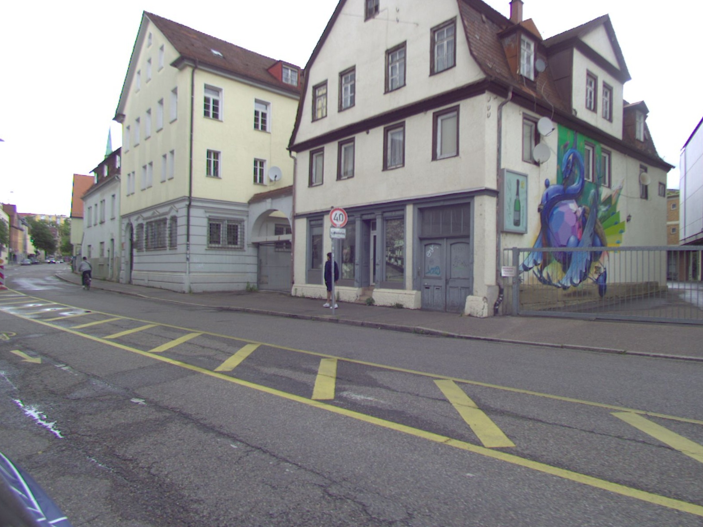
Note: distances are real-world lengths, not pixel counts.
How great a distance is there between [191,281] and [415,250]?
40.1ft

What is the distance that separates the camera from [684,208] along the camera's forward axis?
52.2 meters

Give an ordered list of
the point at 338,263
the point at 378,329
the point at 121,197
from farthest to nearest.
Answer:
the point at 121,197 → the point at 338,263 → the point at 378,329

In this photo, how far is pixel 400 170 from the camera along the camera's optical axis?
599 inches

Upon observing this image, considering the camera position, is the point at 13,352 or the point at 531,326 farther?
the point at 531,326

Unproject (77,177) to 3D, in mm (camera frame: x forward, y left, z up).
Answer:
(62156, 37180, 11349)

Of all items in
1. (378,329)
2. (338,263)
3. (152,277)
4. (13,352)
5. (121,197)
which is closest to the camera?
(13,352)

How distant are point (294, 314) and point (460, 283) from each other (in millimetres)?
5193

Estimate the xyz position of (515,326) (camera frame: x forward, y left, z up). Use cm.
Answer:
(1078, -408, -152)

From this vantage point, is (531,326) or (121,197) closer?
(531,326)

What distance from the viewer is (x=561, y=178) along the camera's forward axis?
1543 centimetres

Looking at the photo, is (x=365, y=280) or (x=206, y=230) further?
(x=206, y=230)

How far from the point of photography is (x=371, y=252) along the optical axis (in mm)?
17172

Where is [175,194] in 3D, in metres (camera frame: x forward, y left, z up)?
(22.40, 8.67, 3.35)

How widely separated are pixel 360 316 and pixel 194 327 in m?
4.65

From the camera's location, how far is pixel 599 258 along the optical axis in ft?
56.3

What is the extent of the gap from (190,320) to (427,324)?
20.1 feet

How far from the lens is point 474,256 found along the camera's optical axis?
12.8 m

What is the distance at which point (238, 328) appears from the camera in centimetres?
1002

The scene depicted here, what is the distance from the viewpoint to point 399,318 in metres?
12.2

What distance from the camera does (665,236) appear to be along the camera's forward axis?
2213 cm

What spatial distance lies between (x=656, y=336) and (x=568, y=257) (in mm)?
6909

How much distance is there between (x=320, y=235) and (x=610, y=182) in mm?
12460
